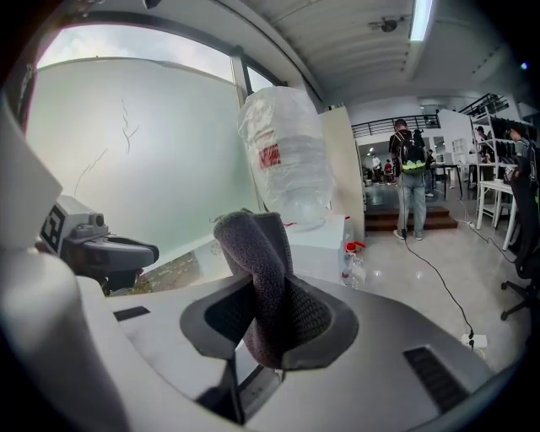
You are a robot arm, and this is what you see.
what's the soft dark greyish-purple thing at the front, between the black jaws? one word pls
Cloth
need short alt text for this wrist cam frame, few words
Robot gripper in a busy indoor workspace
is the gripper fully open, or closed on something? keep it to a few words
Closed on something
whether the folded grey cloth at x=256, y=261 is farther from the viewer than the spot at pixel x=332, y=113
Nope
